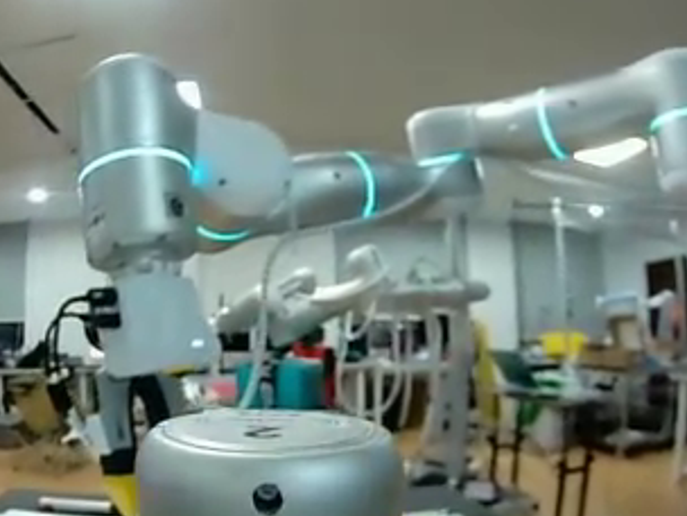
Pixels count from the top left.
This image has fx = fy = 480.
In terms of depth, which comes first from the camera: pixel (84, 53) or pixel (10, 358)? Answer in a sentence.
Of pixel (84, 53) and pixel (10, 358), the camera is closer to pixel (84, 53).
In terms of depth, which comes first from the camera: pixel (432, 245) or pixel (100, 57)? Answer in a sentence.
Of pixel (432, 245) and pixel (100, 57), the camera is closer to pixel (100, 57).
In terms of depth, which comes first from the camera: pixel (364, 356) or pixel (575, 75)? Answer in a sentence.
Of pixel (364, 356) and pixel (575, 75), the camera is closer to pixel (575, 75).
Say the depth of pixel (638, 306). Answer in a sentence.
From the viewpoint of this photo, pixel (638, 306) is 4.1 m away.
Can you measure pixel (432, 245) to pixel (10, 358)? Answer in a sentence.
The straight-line distance between pixel (432, 245) and pixel (10, 358) is 4.8 m.
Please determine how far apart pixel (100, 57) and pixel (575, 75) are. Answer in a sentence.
The real-world distance between pixel (100, 57) and pixel (575, 75) is approximately 2.9 m.
